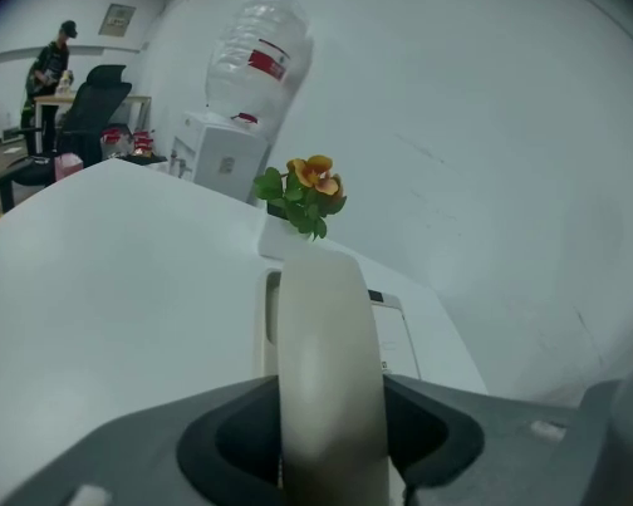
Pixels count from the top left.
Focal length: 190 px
At which pixel can you see the cream handset, and how far away, in mm? Answer in JSON. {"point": [322, 335], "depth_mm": 67}
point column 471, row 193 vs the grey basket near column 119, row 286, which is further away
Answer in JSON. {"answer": null}
